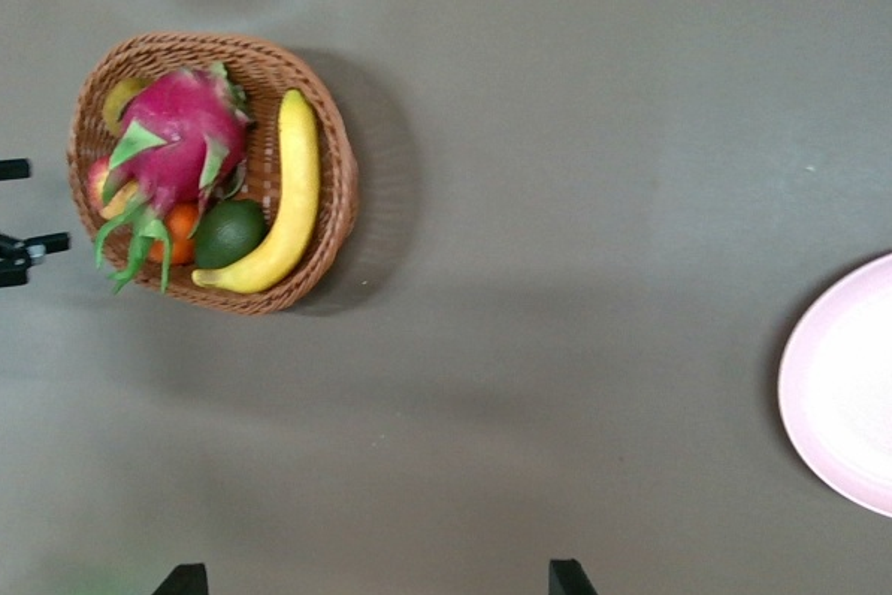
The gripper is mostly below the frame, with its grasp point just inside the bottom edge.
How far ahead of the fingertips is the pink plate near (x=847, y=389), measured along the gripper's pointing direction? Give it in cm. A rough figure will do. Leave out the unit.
25
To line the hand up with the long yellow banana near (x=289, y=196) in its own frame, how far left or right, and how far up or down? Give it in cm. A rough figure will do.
left: 10; up: 17
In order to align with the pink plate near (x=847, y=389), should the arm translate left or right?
right
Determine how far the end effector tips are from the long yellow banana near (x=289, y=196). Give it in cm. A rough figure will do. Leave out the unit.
43
